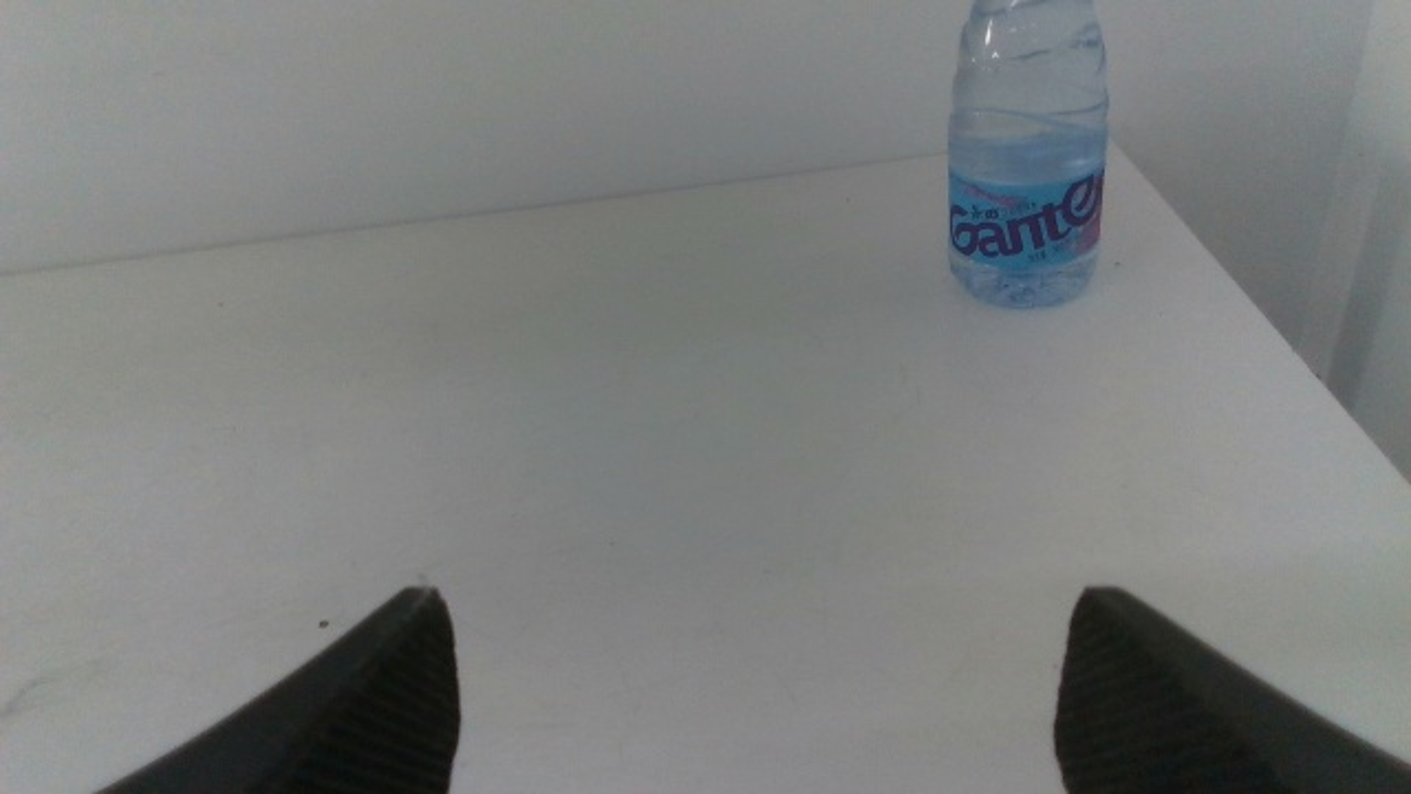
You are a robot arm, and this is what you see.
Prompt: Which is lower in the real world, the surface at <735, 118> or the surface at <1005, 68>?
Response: It's the surface at <735, 118>.

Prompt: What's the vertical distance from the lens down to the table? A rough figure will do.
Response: The camera is at 24 cm.

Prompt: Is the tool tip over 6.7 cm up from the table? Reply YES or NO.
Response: YES.

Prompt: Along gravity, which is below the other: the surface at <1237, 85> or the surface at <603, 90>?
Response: It's the surface at <1237, 85>.

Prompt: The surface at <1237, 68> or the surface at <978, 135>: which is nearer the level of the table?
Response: The surface at <1237, 68> is lower.

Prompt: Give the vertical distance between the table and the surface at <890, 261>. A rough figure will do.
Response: It's 0 cm up.

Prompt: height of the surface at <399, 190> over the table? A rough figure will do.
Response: Its height is 2 cm.

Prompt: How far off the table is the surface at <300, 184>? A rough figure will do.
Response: It's 3 cm up.

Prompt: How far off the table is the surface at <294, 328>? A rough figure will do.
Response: It's 0 cm up.

